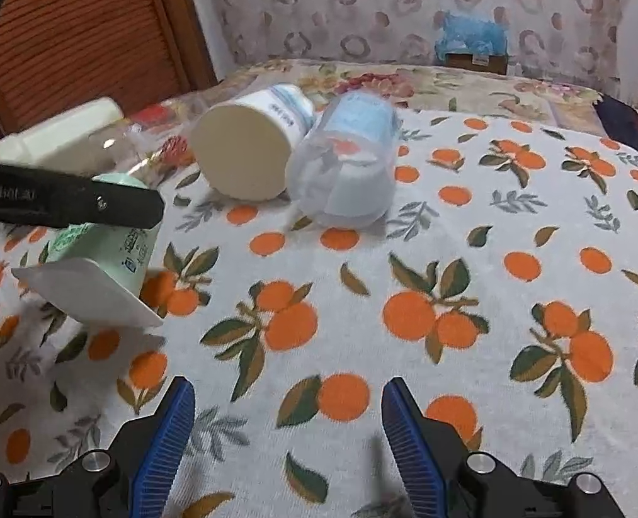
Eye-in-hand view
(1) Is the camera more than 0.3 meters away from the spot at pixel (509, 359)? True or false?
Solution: False
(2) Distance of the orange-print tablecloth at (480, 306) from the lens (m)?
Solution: 0.169 meters
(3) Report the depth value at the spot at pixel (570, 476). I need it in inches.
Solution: 4.1 inches
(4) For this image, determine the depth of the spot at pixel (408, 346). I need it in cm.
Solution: 16.0 centimeters
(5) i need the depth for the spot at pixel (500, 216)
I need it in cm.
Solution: 21.3 centimeters
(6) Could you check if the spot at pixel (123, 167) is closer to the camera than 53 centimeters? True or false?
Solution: True
